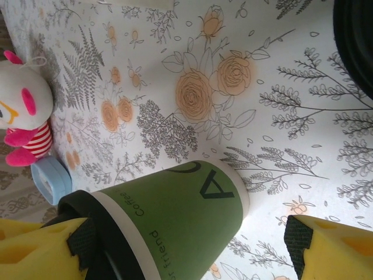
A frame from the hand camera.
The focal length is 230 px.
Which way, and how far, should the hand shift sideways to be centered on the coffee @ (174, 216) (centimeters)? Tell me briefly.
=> 0.8cm to the left, approximately.
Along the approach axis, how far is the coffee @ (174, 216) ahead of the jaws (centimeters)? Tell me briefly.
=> Estimated 2.0cm.
